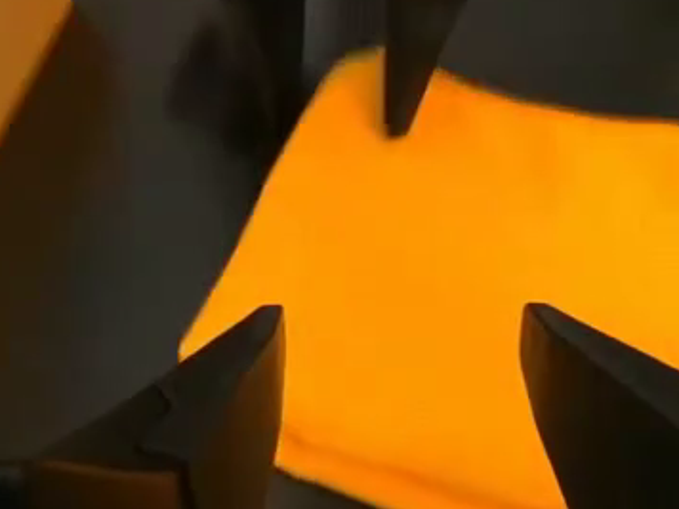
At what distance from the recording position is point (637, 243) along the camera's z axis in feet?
0.687

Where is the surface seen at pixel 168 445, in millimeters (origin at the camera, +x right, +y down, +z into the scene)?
(-17, 19, 62)

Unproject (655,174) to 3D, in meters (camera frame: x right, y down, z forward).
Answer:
(0.115, -0.029, 0.221)

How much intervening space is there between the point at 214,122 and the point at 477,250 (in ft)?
0.378

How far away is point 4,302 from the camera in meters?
0.208

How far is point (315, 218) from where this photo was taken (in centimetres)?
21.7

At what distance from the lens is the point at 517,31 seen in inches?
10.63

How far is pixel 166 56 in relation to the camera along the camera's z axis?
10.40 inches

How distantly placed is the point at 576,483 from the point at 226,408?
51 millimetres

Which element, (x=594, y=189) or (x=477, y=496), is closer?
(x=477, y=496)

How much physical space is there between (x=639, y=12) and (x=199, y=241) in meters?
0.223

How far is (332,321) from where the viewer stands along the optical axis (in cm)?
20.0

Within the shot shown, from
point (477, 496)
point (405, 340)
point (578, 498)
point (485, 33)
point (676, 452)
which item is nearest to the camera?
point (676, 452)

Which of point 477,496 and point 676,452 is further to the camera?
point 477,496

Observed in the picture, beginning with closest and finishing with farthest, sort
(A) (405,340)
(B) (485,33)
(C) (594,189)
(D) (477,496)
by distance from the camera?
1. (D) (477,496)
2. (A) (405,340)
3. (C) (594,189)
4. (B) (485,33)

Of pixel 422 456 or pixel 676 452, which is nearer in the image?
pixel 676 452

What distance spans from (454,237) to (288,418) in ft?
0.270

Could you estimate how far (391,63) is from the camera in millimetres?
206

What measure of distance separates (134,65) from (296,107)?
0.075 meters

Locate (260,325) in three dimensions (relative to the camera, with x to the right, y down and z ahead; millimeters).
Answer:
(-12, 11, 97)

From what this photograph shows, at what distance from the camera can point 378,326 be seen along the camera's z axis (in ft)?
0.651

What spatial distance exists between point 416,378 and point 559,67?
0.502 feet

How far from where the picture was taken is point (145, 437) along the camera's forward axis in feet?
0.207
